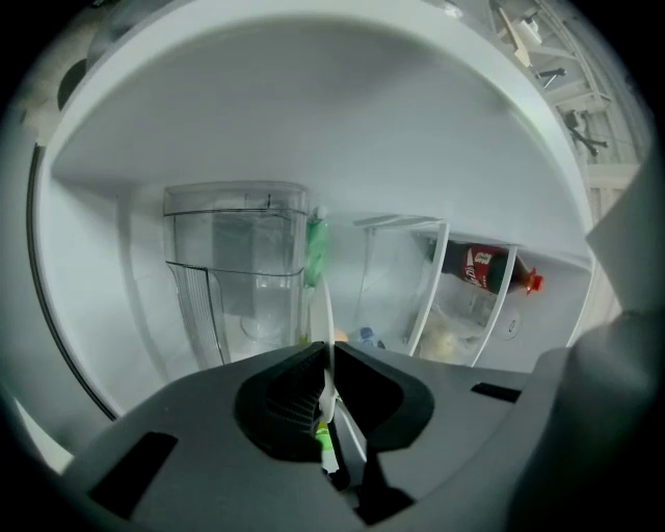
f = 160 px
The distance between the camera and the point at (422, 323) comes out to 188 mm.
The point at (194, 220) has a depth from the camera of 102 mm.
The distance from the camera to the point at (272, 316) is 130 mm.
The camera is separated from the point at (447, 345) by 344 mm.
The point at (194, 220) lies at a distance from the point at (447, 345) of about 562 mm.
